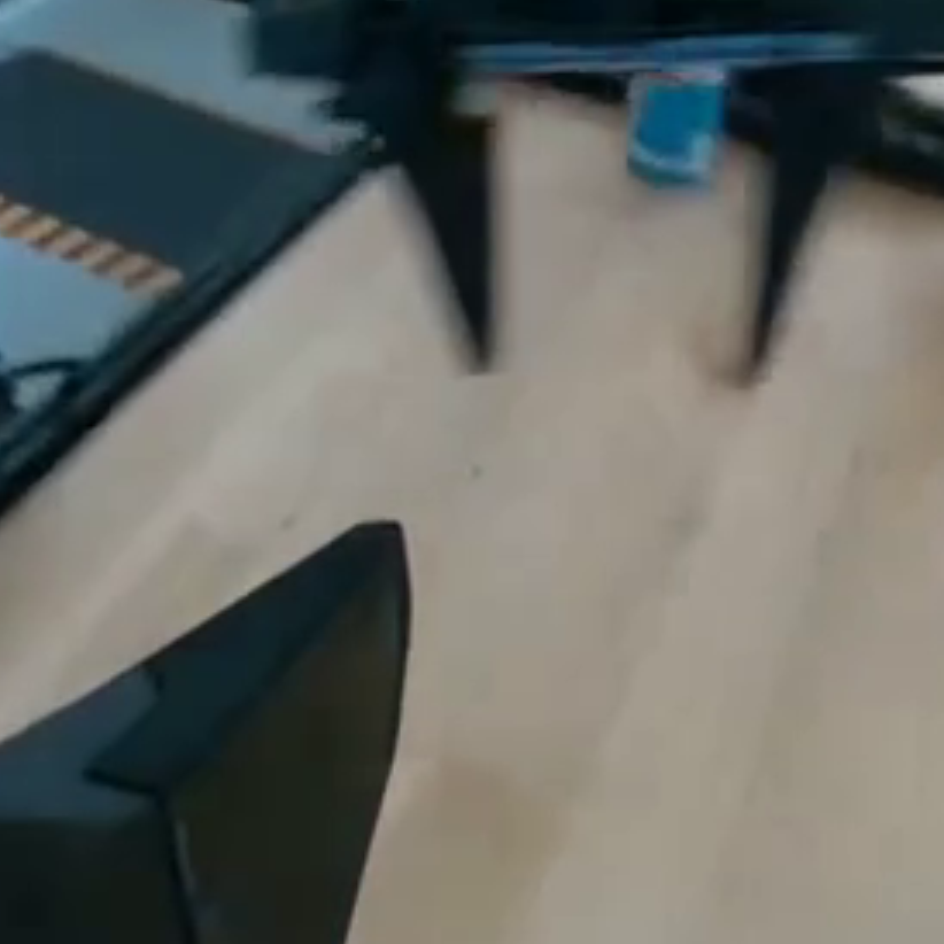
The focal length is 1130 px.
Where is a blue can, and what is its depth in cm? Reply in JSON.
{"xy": [670, 111], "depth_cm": 58.1}
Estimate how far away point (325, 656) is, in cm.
8.0
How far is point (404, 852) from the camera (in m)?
0.33
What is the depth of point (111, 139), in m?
1.94
